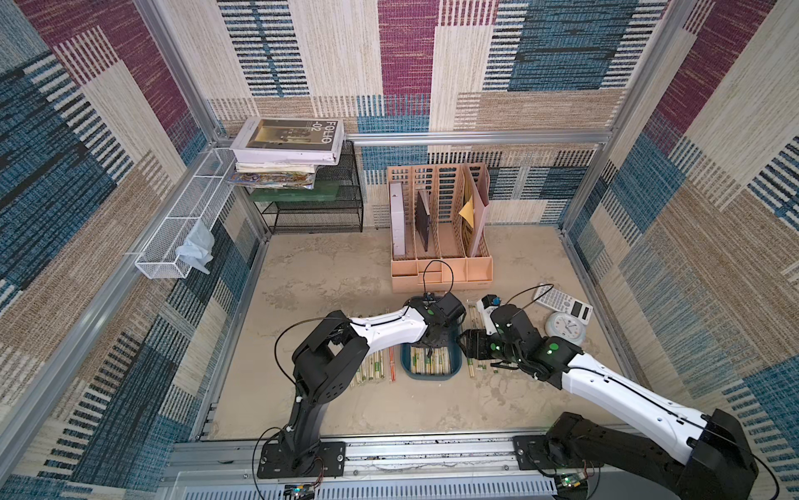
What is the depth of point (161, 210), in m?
0.737
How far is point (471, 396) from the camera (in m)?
0.848
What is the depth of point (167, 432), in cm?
76.1
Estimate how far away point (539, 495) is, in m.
0.712
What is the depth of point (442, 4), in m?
0.714
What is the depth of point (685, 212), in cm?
73.9
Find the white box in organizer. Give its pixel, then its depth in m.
(396, 190), 1.058 m
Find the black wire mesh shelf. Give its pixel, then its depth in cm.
(345, 215), 122.1 cm
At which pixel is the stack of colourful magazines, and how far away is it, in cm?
(271, 176), 84.3 cm
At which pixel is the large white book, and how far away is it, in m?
(296, 141), 0.850 m
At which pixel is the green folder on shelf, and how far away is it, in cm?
(318, 193), 96.4 cm
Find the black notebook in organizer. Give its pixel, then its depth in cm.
(423, 214), 103.6 cm
